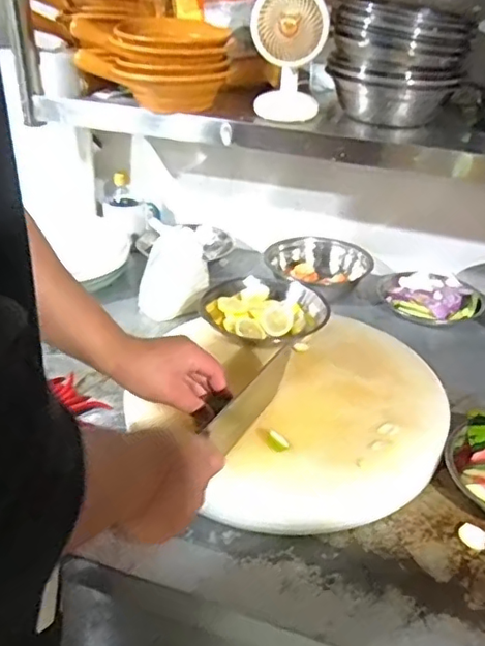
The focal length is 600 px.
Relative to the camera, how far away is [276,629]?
0.563 metres

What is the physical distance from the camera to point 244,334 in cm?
87.1

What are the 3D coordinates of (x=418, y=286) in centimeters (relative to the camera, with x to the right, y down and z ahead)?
(33.6, -6.9, 114.4)

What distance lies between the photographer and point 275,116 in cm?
91.0

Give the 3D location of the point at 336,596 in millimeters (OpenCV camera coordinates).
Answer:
(94, 274, 591)

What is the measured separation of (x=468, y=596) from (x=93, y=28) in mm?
868

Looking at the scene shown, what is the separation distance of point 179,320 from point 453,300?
1.607 ft

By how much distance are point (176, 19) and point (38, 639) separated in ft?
2.874

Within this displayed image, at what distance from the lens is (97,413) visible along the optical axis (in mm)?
807

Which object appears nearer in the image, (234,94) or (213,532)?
(213,532)

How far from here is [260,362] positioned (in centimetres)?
85.6

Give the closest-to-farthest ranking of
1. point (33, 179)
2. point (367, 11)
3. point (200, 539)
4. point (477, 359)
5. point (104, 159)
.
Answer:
1. point (200, 539)
2. point (367, 11)
3. point (477, 359)
4. point (33, 179)
5. point (104, 159)

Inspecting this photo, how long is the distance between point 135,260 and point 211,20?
18.57 inches

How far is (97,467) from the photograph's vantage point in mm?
432

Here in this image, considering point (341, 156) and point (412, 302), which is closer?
point (341, 156)

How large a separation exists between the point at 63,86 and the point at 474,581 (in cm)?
89.3

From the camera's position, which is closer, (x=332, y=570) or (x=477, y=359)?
(x=332, y=570)

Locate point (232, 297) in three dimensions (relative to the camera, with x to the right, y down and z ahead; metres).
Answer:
(-0.016, -0.040, 0.949)

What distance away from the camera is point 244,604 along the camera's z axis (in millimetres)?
579

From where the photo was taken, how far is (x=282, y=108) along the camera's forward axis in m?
0.904

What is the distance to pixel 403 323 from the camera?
1053 mm

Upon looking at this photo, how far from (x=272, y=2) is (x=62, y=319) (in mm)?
511

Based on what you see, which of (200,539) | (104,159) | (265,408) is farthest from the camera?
(104,159)
